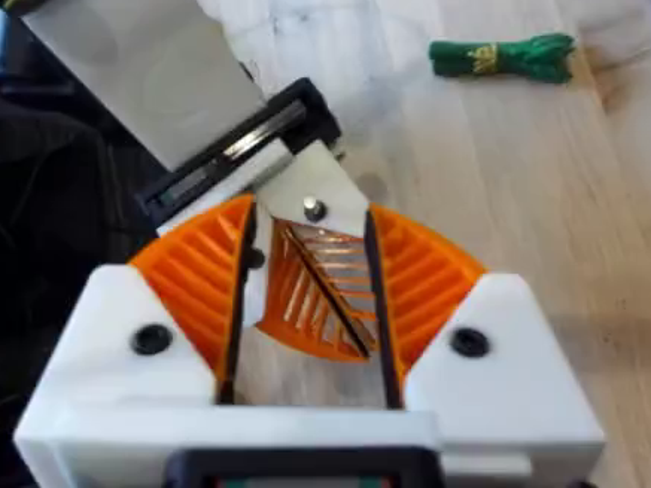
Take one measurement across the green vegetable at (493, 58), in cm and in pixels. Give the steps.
Real size ≈ 9.7 cm
Endpoints: (429, 58), (568, 58)
Size in the image = 568 − 429 = 139 px
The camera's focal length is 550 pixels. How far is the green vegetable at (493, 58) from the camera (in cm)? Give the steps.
Depth = focal length × real size / size in the image = 550 × 9.7 / 139 = 38.4 cm
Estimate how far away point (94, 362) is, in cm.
11.6
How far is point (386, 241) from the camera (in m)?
0.162
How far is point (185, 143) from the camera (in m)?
0.241
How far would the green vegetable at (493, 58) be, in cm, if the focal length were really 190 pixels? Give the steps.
Depth = focal length × real size / size in the image = 190 × 9.7 / 139 = 13.3 cm
